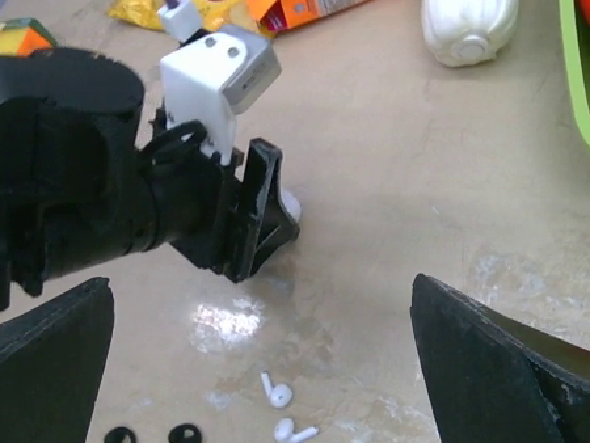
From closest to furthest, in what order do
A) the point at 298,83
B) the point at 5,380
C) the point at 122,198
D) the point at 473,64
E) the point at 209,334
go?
the point at 5,380
the point at 122,198
the point at 209,334
the point at 473,64
the point at 298,83

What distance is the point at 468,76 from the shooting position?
1.485 ft

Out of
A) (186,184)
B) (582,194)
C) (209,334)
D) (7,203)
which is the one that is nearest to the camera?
(7,203)

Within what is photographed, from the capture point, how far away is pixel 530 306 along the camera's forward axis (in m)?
0.362

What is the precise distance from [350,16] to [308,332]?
0.320 metres

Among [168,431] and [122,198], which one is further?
[168,431]

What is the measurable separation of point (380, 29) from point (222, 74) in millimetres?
276

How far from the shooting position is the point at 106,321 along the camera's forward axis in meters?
0.140

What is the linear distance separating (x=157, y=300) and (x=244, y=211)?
17.0 centimetres

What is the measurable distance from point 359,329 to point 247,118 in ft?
0.784

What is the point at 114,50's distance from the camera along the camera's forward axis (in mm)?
623

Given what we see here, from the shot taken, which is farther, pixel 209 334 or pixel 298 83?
pixel 298 83

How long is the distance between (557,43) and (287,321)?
0.321 m

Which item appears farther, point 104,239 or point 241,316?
point 241,316

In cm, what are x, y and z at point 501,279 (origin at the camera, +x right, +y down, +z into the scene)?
(14.7, 4.2, 37.5)

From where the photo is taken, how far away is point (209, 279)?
1.469 feet

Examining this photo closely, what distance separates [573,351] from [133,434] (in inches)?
15.43

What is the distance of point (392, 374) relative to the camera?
1.215ft

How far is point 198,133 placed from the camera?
1.008ft

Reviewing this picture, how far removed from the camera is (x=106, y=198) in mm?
250

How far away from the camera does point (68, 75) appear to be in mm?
217

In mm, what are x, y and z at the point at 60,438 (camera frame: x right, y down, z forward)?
(-51, 47, 108)

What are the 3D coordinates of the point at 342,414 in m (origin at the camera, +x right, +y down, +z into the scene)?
(0.034, 0.138, 0.369)
